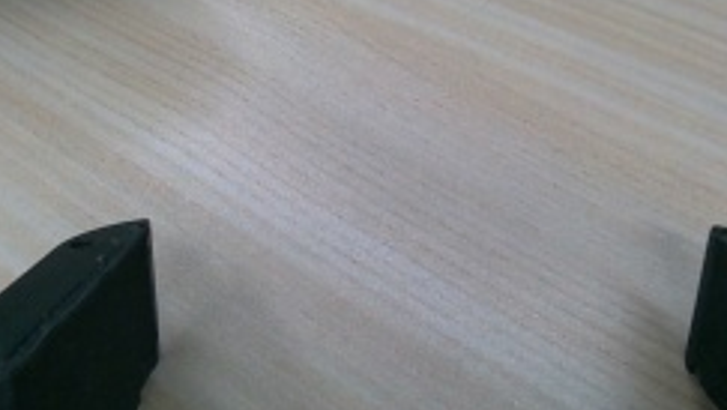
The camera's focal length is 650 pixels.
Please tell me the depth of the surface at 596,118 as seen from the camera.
124 millimetres.
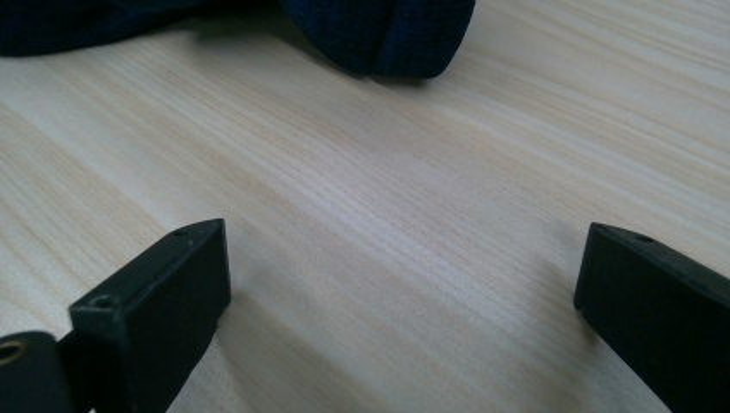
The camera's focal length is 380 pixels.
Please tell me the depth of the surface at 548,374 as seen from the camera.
91 millimetres.
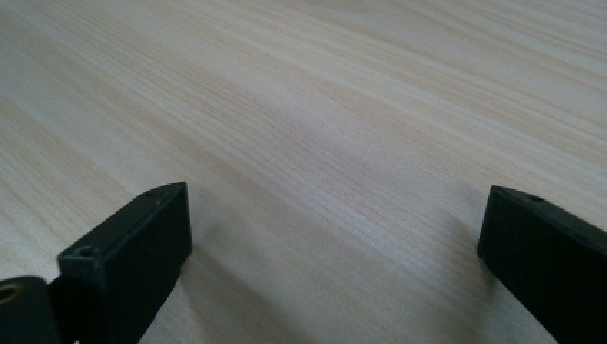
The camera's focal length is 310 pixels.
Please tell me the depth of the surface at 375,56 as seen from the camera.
137 millimetres.
